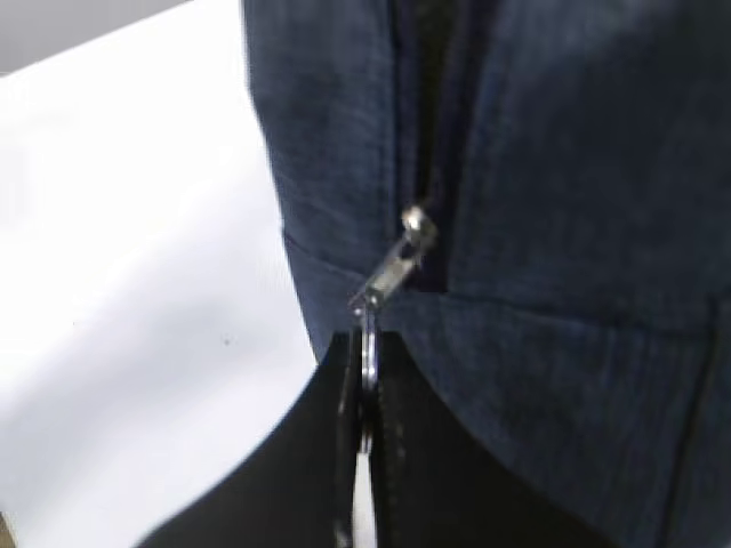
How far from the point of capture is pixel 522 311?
11.5cm

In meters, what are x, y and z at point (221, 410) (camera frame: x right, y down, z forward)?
(-0.057, 0.061, 0.218)

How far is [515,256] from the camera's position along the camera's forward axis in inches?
4.06

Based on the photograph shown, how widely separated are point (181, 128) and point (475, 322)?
0.358 m

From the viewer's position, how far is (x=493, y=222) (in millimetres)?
99

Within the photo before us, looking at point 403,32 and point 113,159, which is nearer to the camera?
point 403,32

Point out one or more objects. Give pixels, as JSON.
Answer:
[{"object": "metal zipper ring", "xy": [369, 356]}]

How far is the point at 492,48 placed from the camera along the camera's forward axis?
8.1 cm

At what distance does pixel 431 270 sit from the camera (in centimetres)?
11.5

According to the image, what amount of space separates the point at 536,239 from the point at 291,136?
0.052 m

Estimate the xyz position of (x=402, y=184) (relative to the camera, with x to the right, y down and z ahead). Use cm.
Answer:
(0.7, -1.3, 10.5)

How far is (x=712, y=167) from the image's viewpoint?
0.258 ft

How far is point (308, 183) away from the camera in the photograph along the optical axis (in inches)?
4.73

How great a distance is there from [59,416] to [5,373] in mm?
48

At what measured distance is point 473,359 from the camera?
0.131m

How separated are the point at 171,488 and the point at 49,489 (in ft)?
0.161

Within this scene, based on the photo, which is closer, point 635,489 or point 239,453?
point 635,489
